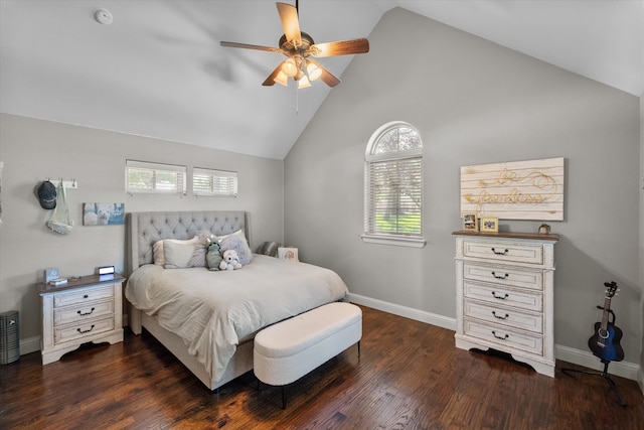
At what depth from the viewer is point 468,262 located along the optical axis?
8.96 ft

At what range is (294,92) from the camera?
4.00m

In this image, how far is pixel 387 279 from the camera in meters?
3.74

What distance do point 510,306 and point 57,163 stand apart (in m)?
4.67

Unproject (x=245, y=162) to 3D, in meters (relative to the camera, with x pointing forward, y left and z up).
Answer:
(4.52, 1.26, 0.86)

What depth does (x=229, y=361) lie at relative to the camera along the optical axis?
6.88 ft

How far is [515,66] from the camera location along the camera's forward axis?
109 inches

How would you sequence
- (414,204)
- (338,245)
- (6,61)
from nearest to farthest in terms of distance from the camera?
(6,61) → (414,204) → (338,245)

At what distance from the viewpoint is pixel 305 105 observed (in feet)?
14.0

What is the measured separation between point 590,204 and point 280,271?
116 inches

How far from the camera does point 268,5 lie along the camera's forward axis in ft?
9.30

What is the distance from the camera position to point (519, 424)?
182 centimetres

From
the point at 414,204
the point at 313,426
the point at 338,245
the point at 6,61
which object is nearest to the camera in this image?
the point at 313,426

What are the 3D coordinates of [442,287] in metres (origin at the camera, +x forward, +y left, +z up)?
(3.28, -1.43, -0.86)

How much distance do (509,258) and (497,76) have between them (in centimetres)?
187

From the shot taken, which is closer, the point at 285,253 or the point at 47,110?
the point at 47,110

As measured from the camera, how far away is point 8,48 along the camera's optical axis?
2.29m

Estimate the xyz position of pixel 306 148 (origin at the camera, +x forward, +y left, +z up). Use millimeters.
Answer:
(4676, 264, 1125)

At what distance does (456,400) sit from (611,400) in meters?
1.13

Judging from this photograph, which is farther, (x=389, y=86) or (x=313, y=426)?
(x=389, y=86)

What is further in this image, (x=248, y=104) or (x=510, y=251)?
(x=248, y=104)

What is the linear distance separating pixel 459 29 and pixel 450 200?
1.89 m

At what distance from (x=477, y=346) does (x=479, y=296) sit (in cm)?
51
